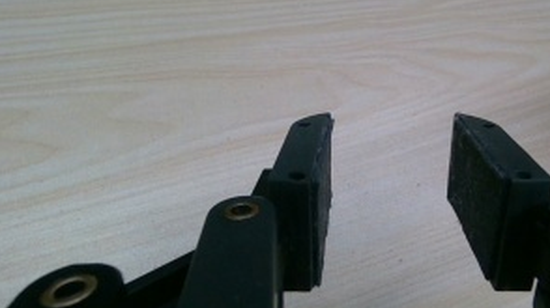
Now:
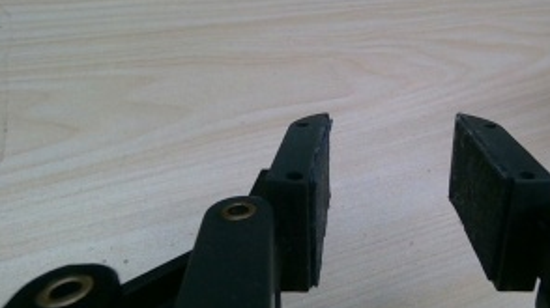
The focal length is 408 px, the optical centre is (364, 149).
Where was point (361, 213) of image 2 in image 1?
[350, 230]
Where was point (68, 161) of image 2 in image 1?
[48, 182]
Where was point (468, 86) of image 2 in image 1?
[458, 96]
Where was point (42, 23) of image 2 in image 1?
[22, 38]
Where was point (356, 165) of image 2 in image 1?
[344, 180]
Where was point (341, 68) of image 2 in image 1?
[329, 80]
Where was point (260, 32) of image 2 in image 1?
[247, 44]
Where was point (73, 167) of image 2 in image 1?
[54, 187]
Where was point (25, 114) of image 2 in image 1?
[4, 134]
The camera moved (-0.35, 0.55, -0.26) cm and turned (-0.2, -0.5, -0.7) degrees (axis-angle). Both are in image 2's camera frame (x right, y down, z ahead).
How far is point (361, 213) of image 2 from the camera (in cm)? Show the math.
Same point in image 1: (350, 230)
Lens distortion: small
Corrected for the turn = (350, 230) rotated by (0.2, 0.5, 0.7) degrees = (353, 228)
Parallax in y = 228 - 213 = 15 px
Pixels from centre = 228 - 149 = 79 px
Depth = (focal length * move down - pixels from centre * move ahead) / parallax = (408 * 0.55 - 79 * (-0.26)) / 15 = (224.4 - (-20.54)) / 15 = 244.94 / 15 = 16.3 cm
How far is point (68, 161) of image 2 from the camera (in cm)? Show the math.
Same point in image 1: (48, 182)
Lens distortion: small
Corrected for the turn = (48, 182) rotated by (0.2, 0.5, 0.7) degrees = (53, 177)
Parallax in y = 177 - 161 = 16 px
Pixels from centre = 177 - 149 = 28 px
Depth = (focal length * move down - pixels from centre * move ahead) / parallax = (408 * 0.55 - 28 * (-0.26)) / 16 = (224.4 - (-7.28)) / 16 = 231.68 / 16 = 14.5 cm
